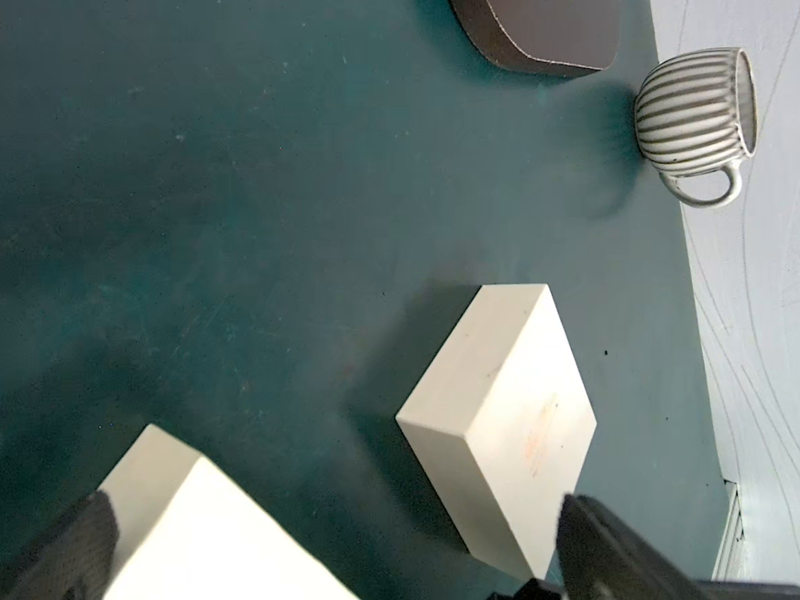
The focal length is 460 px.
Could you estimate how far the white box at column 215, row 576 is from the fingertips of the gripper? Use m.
0.035 m in a straight line.
